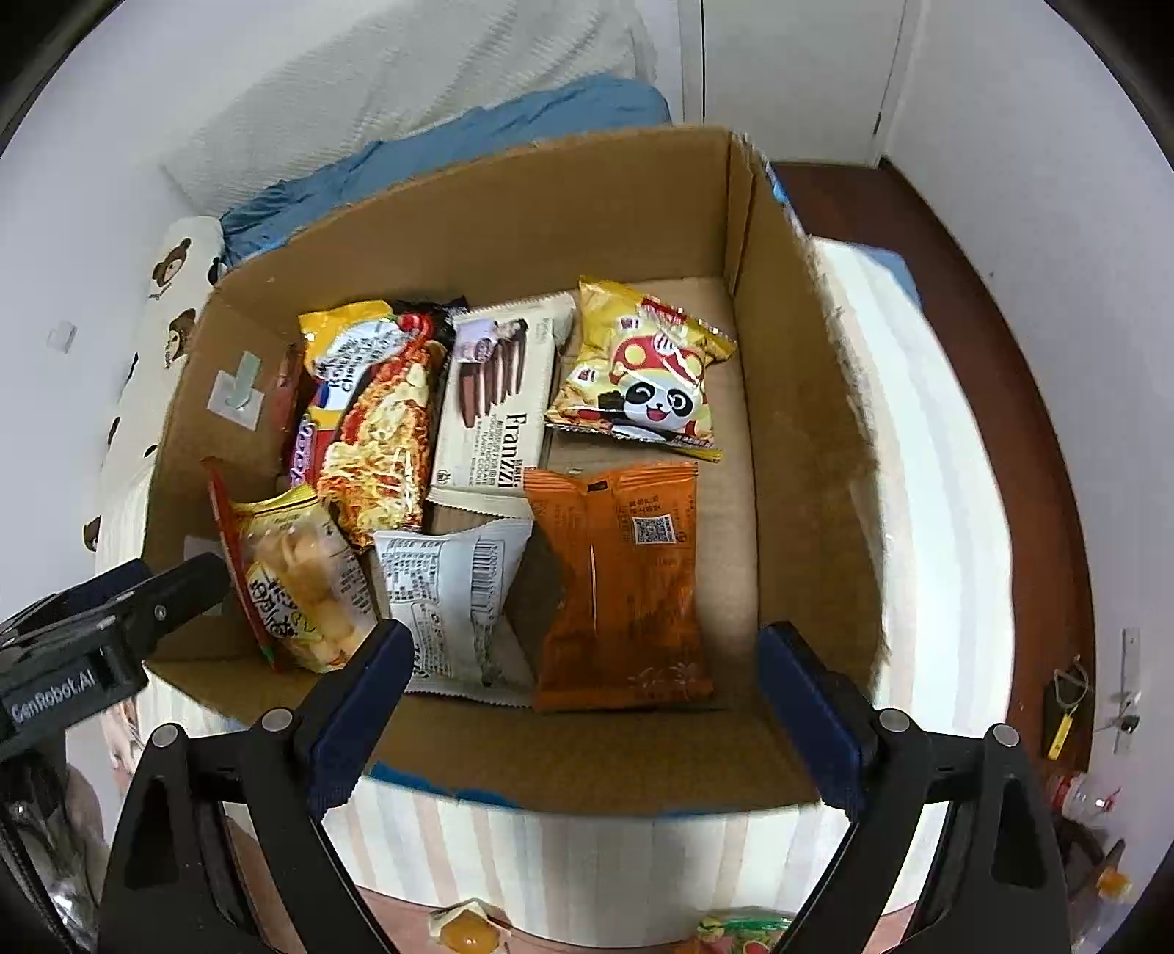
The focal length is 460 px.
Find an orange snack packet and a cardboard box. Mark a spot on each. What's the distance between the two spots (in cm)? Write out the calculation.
Orange snack packet: pixel (621, 643), depth ~ 18.0 cm
Cardboard box: pixel (674, 213), depth ~ 19.2 cm
Gap across the image ~ 20.4 cm
Depth gap = 19.2 - 18.0 = 1.2 cm
Total distance = sqrt(gap across the image**2 + depth gap**2) = sqrt(20.4**2 + 1.2**2) = 20.4 cm
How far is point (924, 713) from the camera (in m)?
0.15
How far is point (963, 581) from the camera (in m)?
0.16
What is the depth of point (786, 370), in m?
0.16
